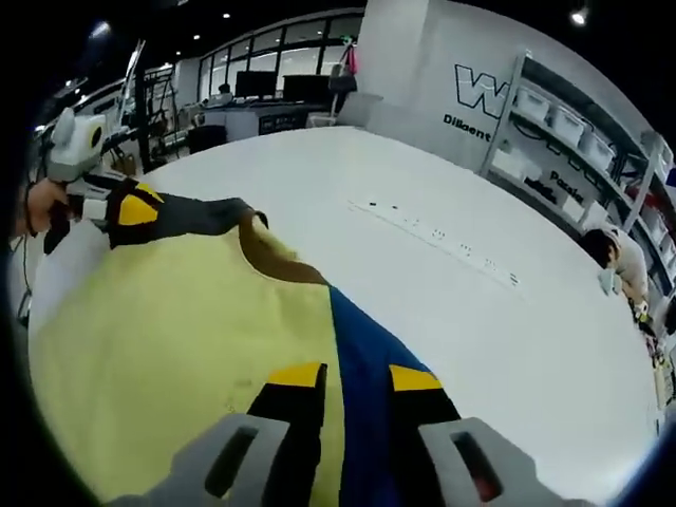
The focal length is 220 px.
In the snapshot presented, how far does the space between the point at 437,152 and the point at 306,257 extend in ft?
2.86

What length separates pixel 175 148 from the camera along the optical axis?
8.064 feet

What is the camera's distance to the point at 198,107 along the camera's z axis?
296.5 cm

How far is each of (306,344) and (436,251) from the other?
0.632 feet

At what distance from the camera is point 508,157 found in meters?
1.29

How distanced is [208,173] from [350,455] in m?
0.45

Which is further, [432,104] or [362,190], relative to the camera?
[432,104]

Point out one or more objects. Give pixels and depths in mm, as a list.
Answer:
- blue sleeve [370,359]: 129 mm

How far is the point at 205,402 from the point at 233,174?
0.35 meters

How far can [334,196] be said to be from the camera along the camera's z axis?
0.31 metres

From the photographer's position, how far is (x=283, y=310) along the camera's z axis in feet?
0.50

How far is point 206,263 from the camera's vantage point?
0.575 feet

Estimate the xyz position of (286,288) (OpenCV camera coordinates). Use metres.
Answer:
(-0.049, 0.018, 0.164)

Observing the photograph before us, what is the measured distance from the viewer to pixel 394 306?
7.31 inches

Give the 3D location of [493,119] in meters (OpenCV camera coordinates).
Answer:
(1.437, -1.466, 1.560)

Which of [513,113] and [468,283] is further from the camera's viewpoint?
[513,113]

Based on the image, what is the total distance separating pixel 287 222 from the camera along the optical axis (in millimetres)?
247

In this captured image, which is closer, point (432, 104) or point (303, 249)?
point (303, 249)
